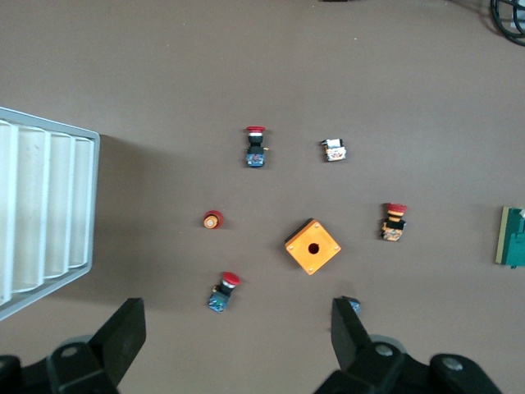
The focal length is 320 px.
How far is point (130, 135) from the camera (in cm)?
64.0
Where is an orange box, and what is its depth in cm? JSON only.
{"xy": [310, 245], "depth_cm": 60.6}
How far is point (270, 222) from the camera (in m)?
0.659
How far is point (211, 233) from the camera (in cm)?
65.9
